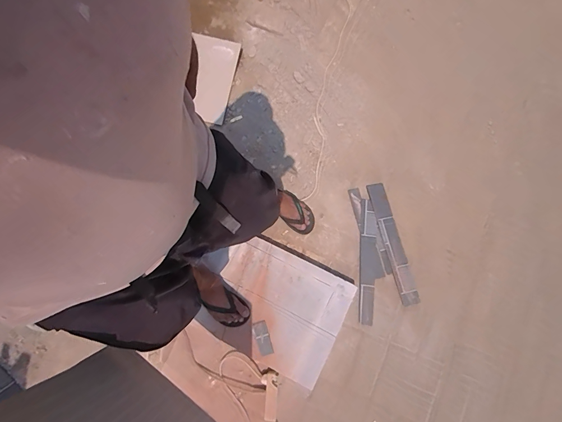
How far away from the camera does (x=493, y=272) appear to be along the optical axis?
4.404 feet

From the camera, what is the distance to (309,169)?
1.47m

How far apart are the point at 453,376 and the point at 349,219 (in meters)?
0.69

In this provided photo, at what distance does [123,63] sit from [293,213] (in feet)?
3.77

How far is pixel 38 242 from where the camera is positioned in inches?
9.02

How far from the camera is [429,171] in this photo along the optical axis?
1462 millimetres

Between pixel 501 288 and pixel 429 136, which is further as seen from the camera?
pixel 429 136

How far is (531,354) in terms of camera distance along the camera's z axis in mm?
1283

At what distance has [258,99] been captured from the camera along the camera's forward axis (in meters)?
1.53

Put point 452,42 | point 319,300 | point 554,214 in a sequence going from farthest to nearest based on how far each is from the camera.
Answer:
point 452,42
point 554,214
point 319,300

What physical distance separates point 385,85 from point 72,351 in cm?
174.2

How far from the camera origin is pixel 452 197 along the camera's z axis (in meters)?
1.43

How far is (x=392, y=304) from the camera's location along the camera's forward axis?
4.354 ft

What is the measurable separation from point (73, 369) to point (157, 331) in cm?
17.8

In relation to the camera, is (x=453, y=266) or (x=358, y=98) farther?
(x=358, y=98)

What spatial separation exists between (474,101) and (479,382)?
1.18 metres

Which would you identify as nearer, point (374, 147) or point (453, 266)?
point (453, 266)

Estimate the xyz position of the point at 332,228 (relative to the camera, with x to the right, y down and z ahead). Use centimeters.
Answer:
(20.9, 7.0, 141.1)

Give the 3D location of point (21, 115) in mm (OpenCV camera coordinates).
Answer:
(-126, -46, 169)

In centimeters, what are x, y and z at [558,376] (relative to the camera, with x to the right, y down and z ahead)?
(102.1, 60.8, 127.6)

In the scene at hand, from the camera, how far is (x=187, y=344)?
1308mm

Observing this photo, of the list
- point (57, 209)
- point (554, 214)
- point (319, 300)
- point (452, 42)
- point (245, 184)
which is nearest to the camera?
point (57, 209)

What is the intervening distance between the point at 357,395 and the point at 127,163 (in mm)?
1285
